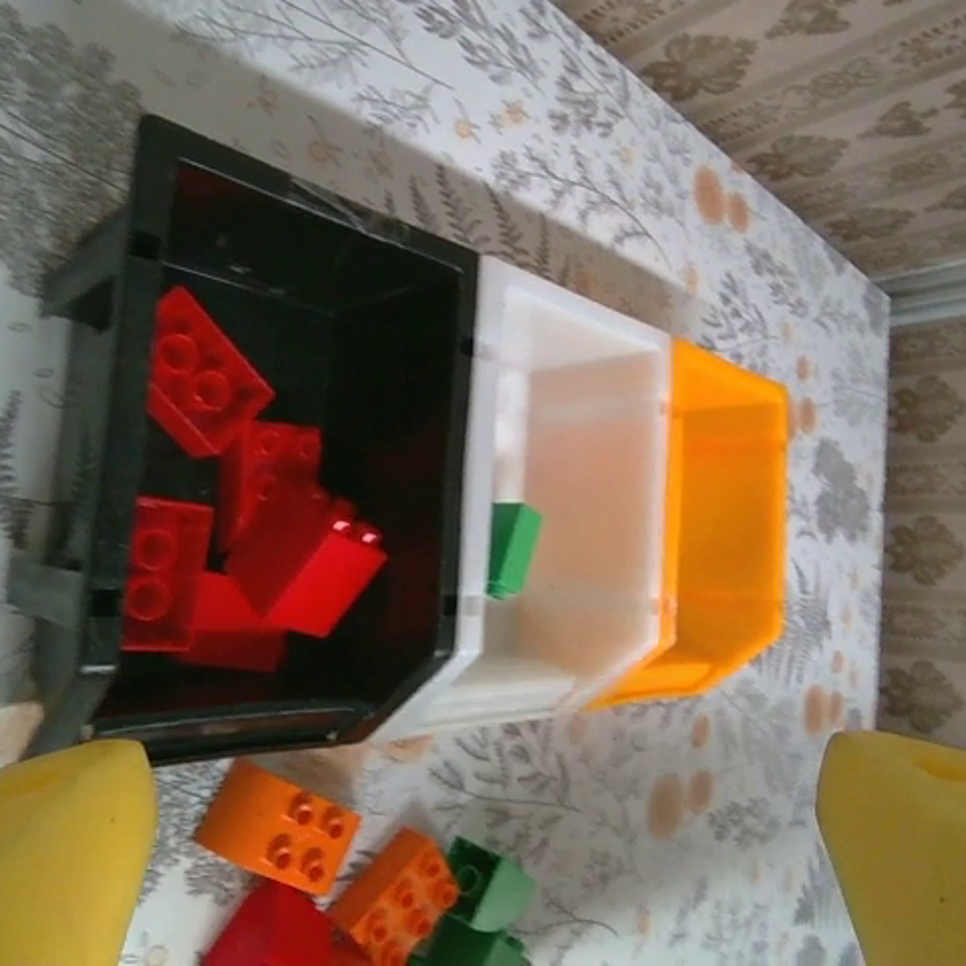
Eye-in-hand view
Find the gripper-frame vertical offset from the pointing axis to the small orange brick at (270, 826).
Down by 16.1 cm
I need the distance from the fingertips to the green brick at (516, 524).
25.8 cm
From where this photo was taken, how far away is the small orange brick at (270, 826)?
28.1 cm
In the approach direction, what's the distance between the fingertips and the red lego at (172, 532)?
15.3 cm
how far left-right is the small orange brick at (270, 826) relative to the hand
Left by 7.5 cm
Lateral offset direction of the red lego at (172, 532) relative to the TCP: left or right?
Left
